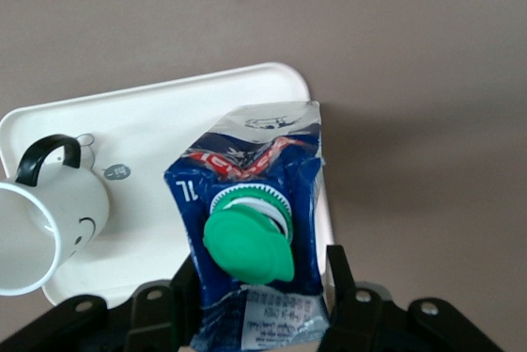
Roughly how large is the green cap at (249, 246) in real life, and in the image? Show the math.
Actual size ~ 3.5 cm
Edge pixels: (207, 220), (293, 274)
Apparent size = sqrt((293 - 207)**2 + (274 - 220)**2) = 102 px
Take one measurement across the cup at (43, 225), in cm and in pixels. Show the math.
Actual size ~ 7.8 cm
Edge pixels: (2, 180), (70, 255)
Apparent size = sqrt((70 - 2)**2 + (255 - 180)**2) = 101 px
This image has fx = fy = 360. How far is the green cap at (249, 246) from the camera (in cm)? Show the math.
Distance = focal length * actual size / apparent size = 360 * 3.5 / 102 = 12.4 cm
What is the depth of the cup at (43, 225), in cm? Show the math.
Distance = focal length * actual size / apparent size = 360 * 7.8 / 101 = 27.8 cm
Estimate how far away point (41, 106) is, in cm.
34.8
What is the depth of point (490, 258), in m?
0.368
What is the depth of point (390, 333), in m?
0.105
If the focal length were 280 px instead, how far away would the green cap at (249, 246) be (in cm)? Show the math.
Distance = focal length * actual size / apparent size = 280 * 3.5 / 102 = 9.6 cm
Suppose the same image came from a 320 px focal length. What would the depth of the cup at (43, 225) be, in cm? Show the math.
Distance = focal length * actual size / apparent size = 320 * 7.8 / 101 = 24.7 cm
